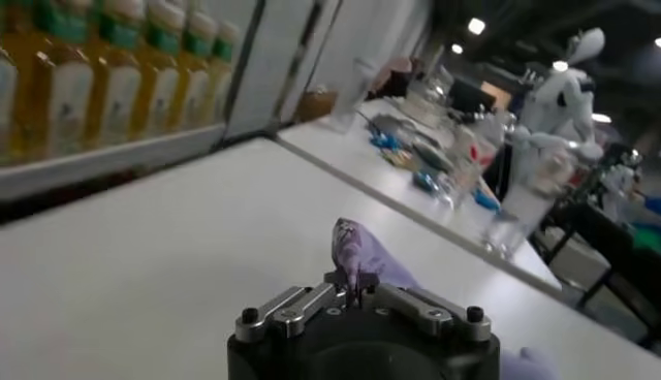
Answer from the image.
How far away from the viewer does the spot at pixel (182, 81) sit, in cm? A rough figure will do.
The spot at pixel (182, 81) sits about 53 cm away.
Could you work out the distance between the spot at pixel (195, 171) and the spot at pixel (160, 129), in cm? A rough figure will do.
Straight line: 21 cm.
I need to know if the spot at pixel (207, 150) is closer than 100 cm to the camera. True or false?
true
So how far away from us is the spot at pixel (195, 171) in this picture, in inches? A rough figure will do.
15 in, roughly.
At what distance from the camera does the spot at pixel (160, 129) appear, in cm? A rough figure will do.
Somewhere near 53 cm.
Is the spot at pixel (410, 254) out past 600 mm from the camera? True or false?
false
